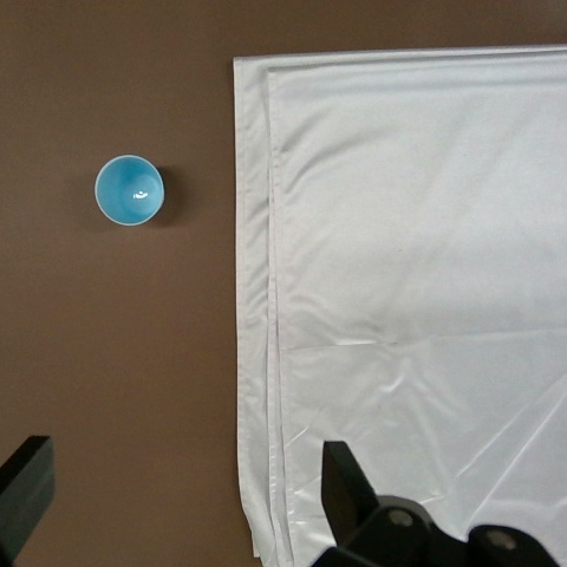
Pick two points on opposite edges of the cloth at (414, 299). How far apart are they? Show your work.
Actual span ≈ 59.1 cm
Opposite edges: (413, 52), (415, 498)
Span in pixels = √((415 − 413)² + (498 − 52)²) = 446 px
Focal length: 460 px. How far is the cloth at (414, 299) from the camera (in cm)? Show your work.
Distance from the camera = focal length × actual span ÷ span in pixels = 460 × 59.1 ÷ 446 = 61.0 cm
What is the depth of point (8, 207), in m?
0.594
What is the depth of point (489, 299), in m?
0.596
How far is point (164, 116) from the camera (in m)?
0.574
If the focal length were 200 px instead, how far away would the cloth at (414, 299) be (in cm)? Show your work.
Distance from the camera = focal length × actual span ÷ span in pixels = 200 × 59.1 ÷ 446 = 26.5 cm
